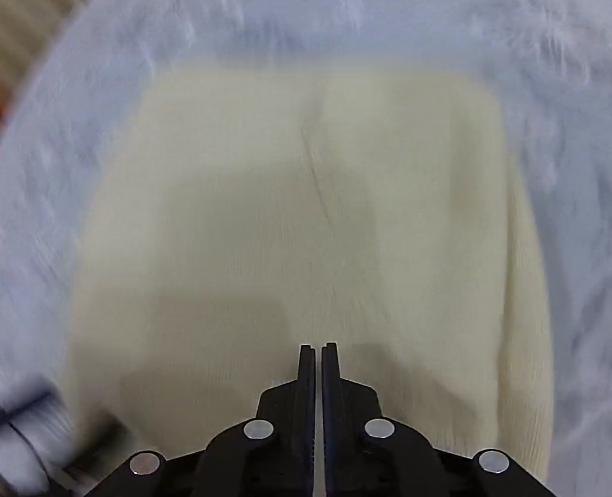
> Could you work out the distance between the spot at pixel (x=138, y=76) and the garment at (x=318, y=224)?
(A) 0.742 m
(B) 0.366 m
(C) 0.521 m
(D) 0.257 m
B
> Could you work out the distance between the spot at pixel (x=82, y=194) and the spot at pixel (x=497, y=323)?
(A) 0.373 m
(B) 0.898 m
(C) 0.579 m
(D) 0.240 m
A
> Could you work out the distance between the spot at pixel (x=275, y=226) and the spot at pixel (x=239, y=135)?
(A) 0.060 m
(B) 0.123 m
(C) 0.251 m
A
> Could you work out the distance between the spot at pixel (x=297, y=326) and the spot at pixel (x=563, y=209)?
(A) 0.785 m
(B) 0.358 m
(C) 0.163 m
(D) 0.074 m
C
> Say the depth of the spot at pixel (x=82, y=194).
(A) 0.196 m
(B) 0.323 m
B
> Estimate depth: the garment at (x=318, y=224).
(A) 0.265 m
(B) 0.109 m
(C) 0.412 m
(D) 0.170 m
D
